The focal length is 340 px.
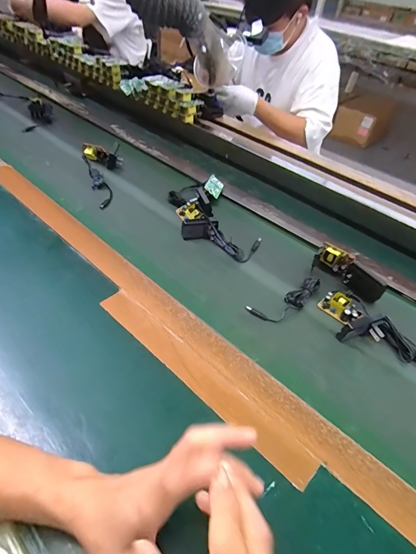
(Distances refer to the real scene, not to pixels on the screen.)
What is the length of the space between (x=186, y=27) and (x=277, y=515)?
104.9cm

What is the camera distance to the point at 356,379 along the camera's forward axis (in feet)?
1.521

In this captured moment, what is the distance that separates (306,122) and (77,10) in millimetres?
1034

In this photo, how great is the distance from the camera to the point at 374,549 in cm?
32.5

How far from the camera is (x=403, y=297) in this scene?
59.0 cm

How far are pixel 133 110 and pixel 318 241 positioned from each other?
0.731 metres

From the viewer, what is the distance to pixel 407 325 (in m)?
0.539

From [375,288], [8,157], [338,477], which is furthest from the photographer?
[8,157]

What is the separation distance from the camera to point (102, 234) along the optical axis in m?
0.646

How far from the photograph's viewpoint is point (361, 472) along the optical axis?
0.374m

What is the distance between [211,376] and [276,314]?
0.156m

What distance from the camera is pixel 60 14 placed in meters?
1.345

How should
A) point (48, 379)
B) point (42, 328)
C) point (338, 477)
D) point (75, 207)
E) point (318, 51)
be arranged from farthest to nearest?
point (318, 51), point (75, 207), point (42, 328), point (48, 379), point (338, 477)

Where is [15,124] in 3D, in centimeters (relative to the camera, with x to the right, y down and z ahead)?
(-52.6, -41.7, 92.5)

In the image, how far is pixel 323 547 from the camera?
32.5 centimetres

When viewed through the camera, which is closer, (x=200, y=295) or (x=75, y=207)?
(x=200, y=295)

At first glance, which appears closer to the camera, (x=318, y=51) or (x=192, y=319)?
(x=192, y=319)

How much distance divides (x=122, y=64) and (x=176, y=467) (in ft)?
3.858

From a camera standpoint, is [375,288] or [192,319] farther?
[375,288]

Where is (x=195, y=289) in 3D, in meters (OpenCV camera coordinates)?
(-0.022, 0.021, 0.575)

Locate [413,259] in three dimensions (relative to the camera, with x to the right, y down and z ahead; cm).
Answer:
(40.8, -3.4, 67.4)

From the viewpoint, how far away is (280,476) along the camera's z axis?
36.1 cm

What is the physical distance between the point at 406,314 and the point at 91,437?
1.662 feet
